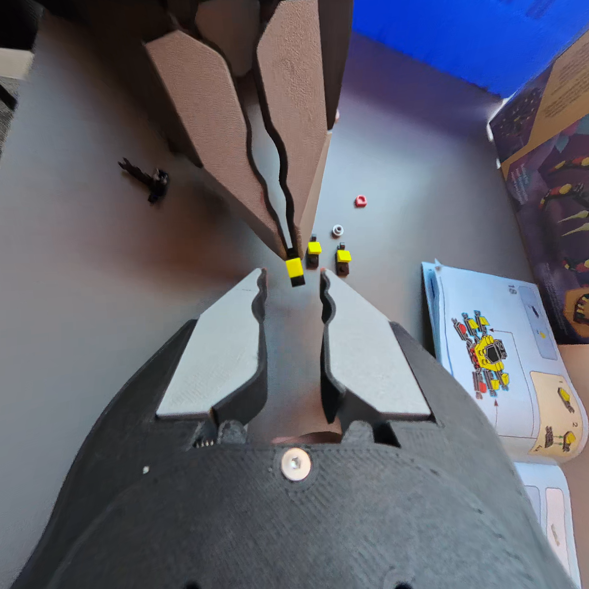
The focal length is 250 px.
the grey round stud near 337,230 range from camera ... 6.8 inches
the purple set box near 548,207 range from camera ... 7.3 inches
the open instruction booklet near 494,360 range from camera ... 6.3 inches
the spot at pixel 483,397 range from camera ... 5.8 inches
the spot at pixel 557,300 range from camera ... 7.3 inches
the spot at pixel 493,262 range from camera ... 7.7 inches
